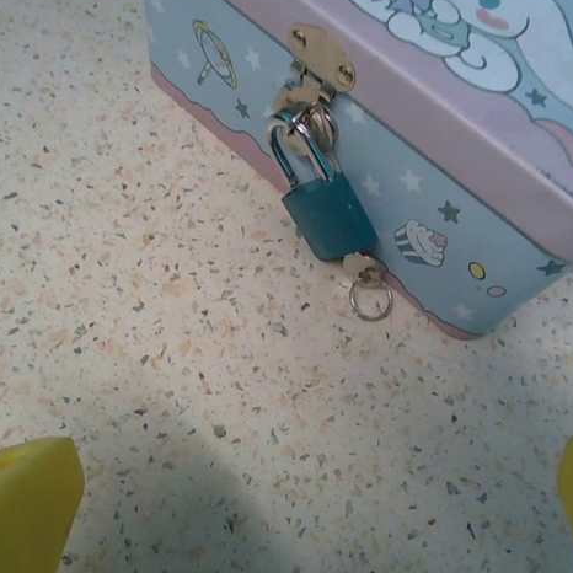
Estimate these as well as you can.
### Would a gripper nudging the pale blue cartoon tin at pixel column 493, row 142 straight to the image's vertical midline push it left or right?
left

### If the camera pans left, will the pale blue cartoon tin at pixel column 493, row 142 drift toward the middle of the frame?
no

